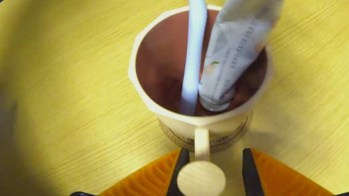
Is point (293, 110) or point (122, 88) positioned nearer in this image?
point (293, 110)

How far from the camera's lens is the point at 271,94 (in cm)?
20.1

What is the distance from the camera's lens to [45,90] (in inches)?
9.96

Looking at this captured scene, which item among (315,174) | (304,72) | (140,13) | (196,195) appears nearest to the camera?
(196,195)

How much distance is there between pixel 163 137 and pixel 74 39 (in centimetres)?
19.6

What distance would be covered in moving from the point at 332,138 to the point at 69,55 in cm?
33.3

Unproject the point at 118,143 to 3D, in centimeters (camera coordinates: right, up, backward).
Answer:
(-5.8, -5.5, -21.3)

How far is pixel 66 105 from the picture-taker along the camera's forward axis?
240 millimetres

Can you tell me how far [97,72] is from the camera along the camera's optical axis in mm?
247

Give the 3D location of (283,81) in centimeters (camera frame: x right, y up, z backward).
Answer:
(11.1, 1.6, -20.2)

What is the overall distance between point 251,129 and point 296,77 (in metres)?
0.08

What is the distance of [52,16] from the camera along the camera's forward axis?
0.30 meters

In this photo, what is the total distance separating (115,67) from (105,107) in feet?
0.18

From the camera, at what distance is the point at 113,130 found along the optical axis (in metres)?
0.22

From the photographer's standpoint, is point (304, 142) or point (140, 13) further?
point (140, 13)

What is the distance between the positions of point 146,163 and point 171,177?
9.2cm

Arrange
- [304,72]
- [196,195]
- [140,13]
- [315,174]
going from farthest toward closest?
[140,13] > [304,72] > [315,174] > [196,195]

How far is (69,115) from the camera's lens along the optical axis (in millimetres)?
234

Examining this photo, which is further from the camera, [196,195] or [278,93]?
[278,93]

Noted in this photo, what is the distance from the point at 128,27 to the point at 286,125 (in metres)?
0.23

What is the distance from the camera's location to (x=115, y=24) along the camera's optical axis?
26.9cm

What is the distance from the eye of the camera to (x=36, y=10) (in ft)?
1.05

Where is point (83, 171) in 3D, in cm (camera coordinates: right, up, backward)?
(-10.1, -9.4, -20.9)
